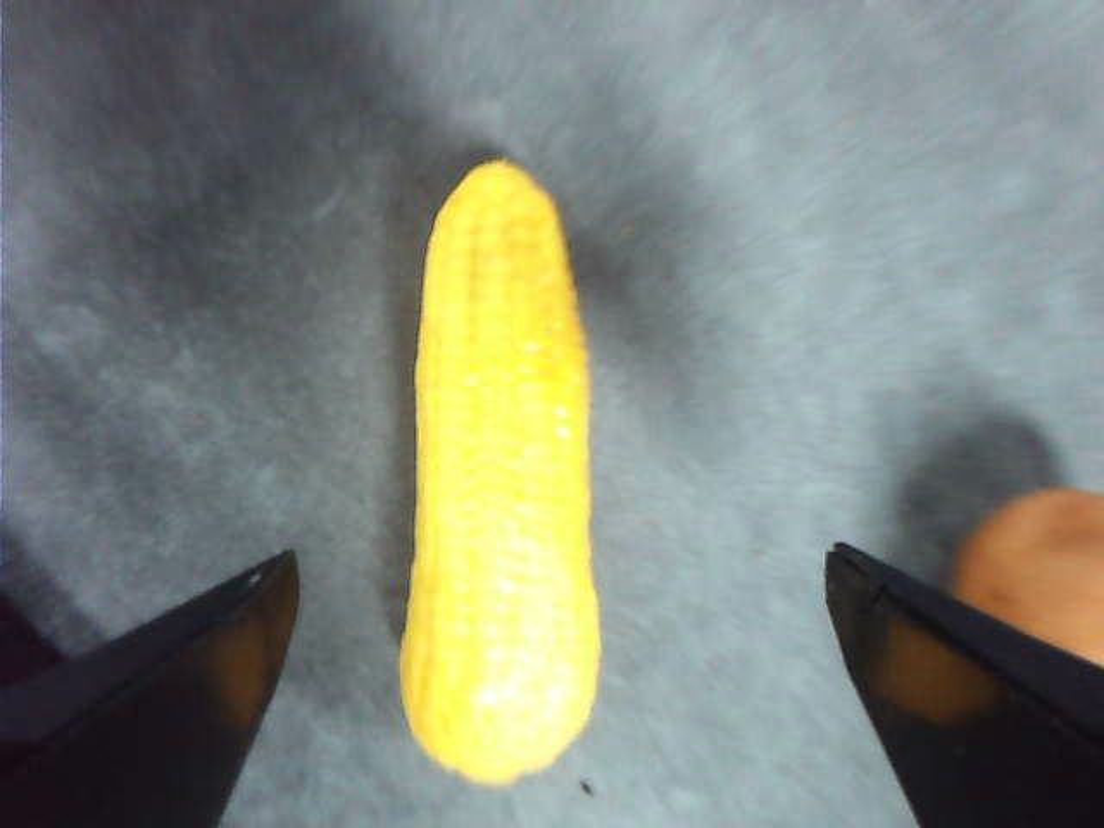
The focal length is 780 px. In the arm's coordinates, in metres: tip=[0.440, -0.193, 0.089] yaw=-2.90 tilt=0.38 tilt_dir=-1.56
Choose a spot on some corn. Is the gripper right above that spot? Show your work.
Corn: pixel (501, 475)
Spot straight below the gripper: (549, 540)
Offset right in the picture ≈ -0.011 m
Offset up in the picture ≈ 0.015 m
Picture right, in the arm's axes = (cos(yaw), sin(yaw)) = (cos(-2.90), sin(-2.90)) = (-0.971, -0.239)
Picture up, in the arm's axes = (-sin(yaw), cos(yaw)) = (0.239, -0.971)
Move = offset right · picture right + offset up · picture up = -0.011 · (-0.971, -0.239) + 0.015 · (0.239, -0.971) = (0.014, -0.012) m
New position = tip + move = (0.440, -0.193) + (0.014, -0.012) = (0.454, -0.205) m
Distance to move = √(0.014² + (-0.012)²) = 0.018 m
Lined up (within 0.02 m)? 0.018 < 0.02, so yes
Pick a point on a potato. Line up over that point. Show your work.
Potato: pixel (1042, 559)
Spot straight below the gripper: (549, 540)
Offset right in the picture ≈ 0.112 m
Offset up in the picture ≈ -0.006 m
Picture right, in the arm's axes = (cos(yaw), sin(yaw)) = (cos(-2.90), sin(-2.90)) = (-0.971, -0.239)
Picture up, in the arm's axes = (-sin(yaw), cos(yaw)) = (0.239, -0.971)
Move = offset right · picture right + offset up · picture up = 0.112 · (-0.971, -0.239) + (-0.006) · (0.239, -0.971) = (-0.110, -0.021) m
New position = tip + move = (0.440, -0.193) + (-0.110, -0.021) = (0.330, -0.214) m
Distance to move = √((-0.110)² + (-0.021)²) = 0.112 m
Lined up before the move (within 0.02 m)? 0.112 ≥ 0.02, so no
